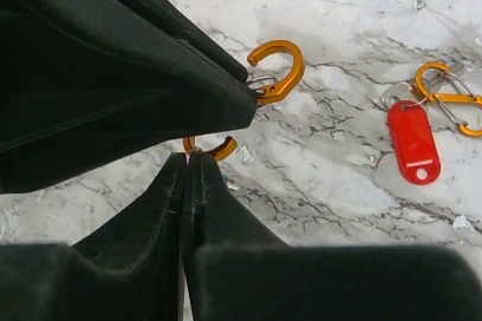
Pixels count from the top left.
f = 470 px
Input: Not the length, the width: how wide is the red tag at pixel x=410, y=129? A rough figure will do. Answer in a sentence.
Output: It measures about 2 centimetres.
Input: How long is the red tag at pixel x=410, y=129 physically? A rough figure will do. Answer in a sentence.
Output: It comes to about 5 centimetres.
Input: what is distance of the red tag at pixel x=410, y=129 to the camera
A rough figure will do. Tell me briefly.
Output: Roughly 26 centimetres from the viewpoint.
